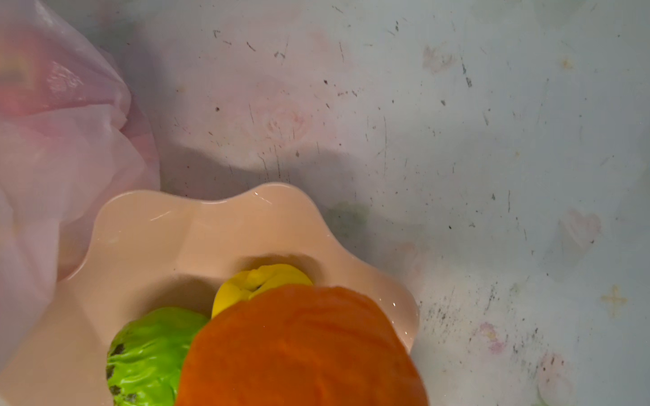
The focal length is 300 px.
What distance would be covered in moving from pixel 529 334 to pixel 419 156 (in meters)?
0.17

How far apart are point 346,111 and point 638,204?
11.43 inches

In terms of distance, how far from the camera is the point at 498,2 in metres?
0.32

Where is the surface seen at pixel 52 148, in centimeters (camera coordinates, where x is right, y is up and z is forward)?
(-14.2, 2.6, 15.5)

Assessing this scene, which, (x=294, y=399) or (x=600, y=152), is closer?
(x=294, y=399)

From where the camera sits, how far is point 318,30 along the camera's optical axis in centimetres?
28.5

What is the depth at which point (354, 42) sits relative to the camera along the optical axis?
28.8 cm

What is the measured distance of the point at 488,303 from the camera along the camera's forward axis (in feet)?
0.86

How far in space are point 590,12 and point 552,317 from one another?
0.941 ft

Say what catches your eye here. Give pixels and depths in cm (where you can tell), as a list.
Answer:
- yellow round fruit (261,279): 18.9 cm
- green ball (147,372): 14.7 cm
- orange fruit (294,386)
- red fruit (7,76)
- peach scalloped plate (154,241): 18.8 cm

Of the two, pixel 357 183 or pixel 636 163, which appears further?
pixel 636 163

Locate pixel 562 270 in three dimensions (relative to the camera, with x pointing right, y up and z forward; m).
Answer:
(0.213, -0.058, 0.277)

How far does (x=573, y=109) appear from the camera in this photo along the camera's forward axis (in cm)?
31.0

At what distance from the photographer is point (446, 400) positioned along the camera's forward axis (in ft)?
0.79

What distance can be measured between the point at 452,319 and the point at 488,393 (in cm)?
6.4

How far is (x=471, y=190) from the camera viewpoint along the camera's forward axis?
278 millimetres

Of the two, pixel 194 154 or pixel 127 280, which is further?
pixel 194 154

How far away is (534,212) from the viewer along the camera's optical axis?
28.4cm
